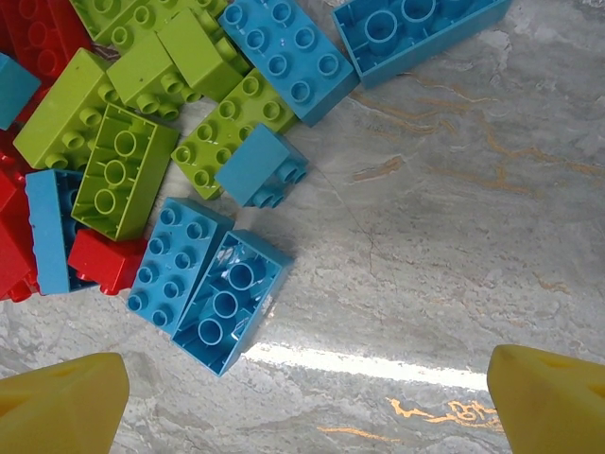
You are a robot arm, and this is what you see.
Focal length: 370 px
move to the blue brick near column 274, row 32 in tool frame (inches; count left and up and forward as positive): 0.5, 3.2, 4.6
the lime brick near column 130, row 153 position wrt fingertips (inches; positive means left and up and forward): 3.4, 1.1, 4.4
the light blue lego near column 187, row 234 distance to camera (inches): 6.9
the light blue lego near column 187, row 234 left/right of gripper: left
